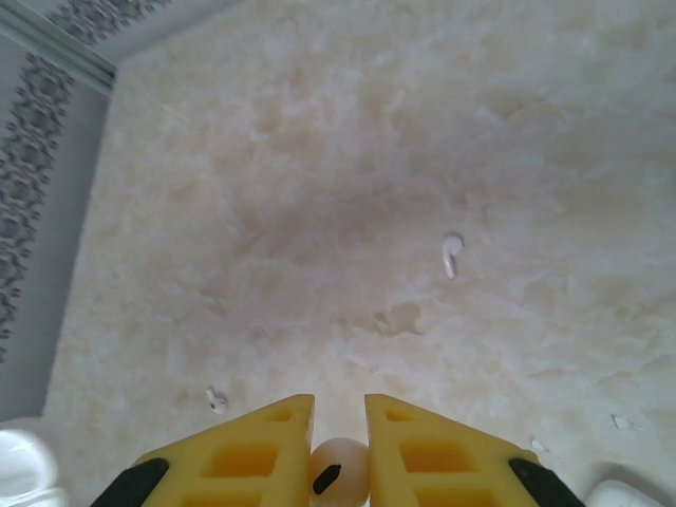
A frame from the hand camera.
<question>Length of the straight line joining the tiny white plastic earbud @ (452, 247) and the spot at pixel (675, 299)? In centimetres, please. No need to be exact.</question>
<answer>14</answer>
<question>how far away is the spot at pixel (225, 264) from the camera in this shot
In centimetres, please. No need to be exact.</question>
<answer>46</answer>
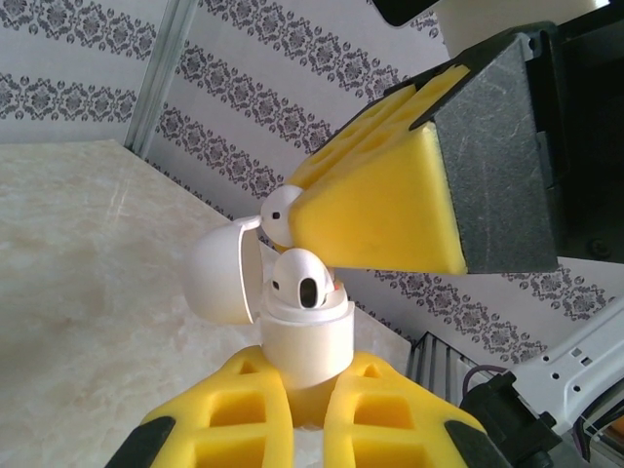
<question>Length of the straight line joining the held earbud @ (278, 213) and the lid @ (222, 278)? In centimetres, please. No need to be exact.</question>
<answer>3</answer>
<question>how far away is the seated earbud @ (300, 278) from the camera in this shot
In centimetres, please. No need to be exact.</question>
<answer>8</answer>
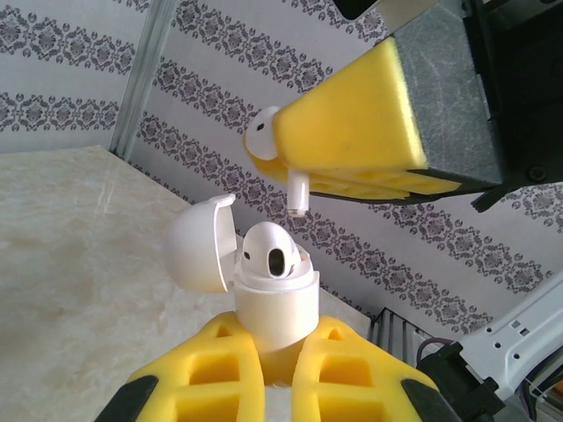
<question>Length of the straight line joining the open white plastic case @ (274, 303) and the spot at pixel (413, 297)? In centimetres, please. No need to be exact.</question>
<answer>71</answer>
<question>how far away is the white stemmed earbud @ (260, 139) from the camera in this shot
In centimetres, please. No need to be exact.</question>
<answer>10</answer>
